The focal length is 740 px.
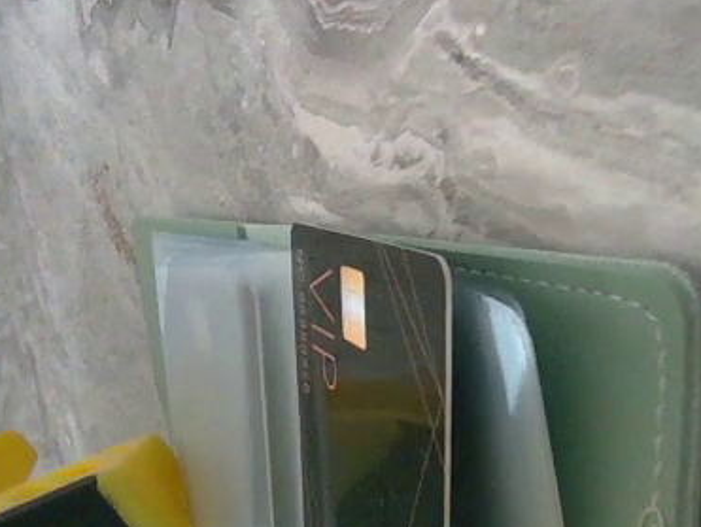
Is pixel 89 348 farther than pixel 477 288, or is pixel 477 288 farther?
pixel 89 348

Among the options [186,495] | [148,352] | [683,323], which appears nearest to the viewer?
[683,323]

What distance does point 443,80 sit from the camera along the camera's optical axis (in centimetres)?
10.4

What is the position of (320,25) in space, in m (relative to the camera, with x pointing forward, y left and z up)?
(0.132, 0.005, 0.041)

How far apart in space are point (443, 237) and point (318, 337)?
2.9cm

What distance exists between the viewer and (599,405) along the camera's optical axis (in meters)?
0.079

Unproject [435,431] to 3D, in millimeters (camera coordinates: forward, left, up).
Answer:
(91, -11, -21)

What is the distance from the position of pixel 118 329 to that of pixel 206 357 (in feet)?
0.350

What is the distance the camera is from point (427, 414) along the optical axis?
9.2 cm

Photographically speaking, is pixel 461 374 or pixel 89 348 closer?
pixel 461 374

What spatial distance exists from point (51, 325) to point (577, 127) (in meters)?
0.325

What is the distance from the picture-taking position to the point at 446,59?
0.337ft

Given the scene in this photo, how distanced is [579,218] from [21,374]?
43.5 centimetres

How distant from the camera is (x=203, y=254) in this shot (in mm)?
164

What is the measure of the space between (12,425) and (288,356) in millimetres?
428

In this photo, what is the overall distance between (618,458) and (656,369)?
11 millimetres

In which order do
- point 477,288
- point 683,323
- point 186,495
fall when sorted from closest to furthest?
point 683,323
point 477,288
point 186,495

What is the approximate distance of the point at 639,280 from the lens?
2.88 inches

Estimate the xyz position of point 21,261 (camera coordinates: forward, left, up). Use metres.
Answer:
(0.417, 0.175, 0.000)

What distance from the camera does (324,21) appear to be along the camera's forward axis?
13.1cm

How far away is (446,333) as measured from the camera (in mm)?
87

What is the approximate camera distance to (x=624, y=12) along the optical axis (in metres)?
0.077

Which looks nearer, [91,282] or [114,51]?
[114,51]
